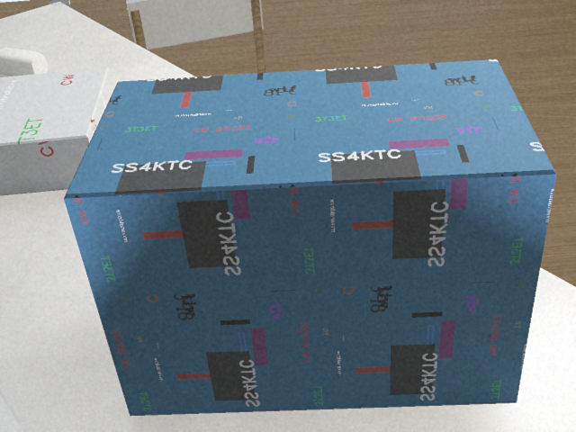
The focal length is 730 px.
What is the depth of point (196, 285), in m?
0.20
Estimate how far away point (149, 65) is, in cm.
44.6
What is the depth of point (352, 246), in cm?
18.7
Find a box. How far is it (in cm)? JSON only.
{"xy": [315, 238], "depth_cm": 18.5}
